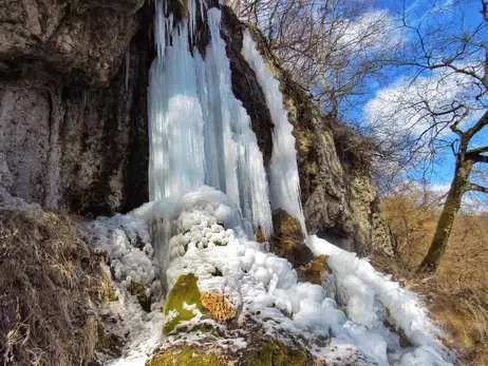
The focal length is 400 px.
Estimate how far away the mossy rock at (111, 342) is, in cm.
291.2
